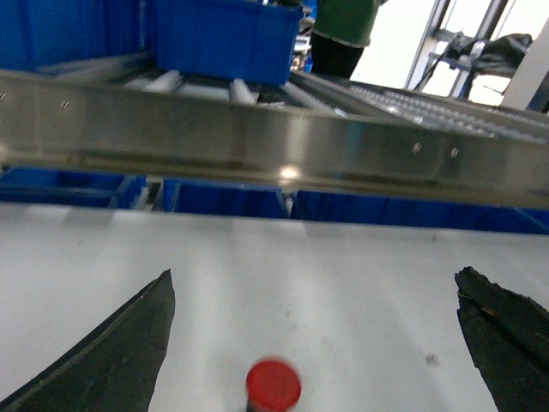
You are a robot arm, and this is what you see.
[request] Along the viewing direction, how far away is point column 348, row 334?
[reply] 37.3 cm
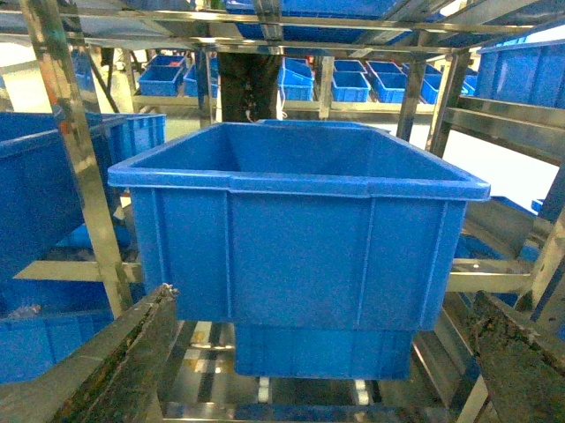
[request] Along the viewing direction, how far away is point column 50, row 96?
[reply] 40.2 cm
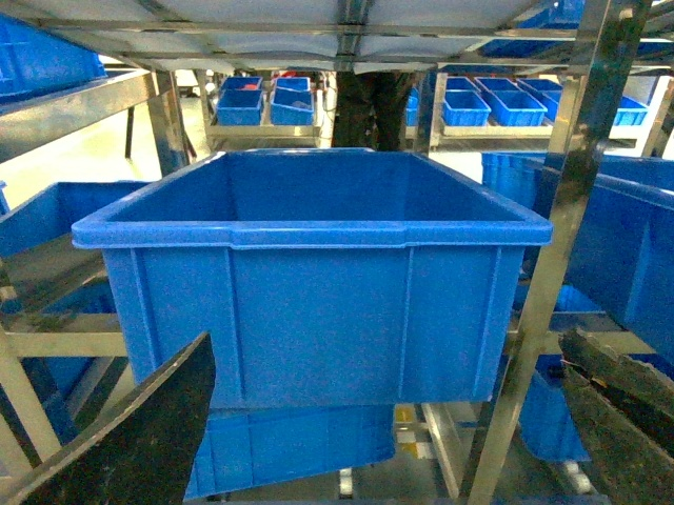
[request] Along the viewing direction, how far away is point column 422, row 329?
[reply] 34.1 cm
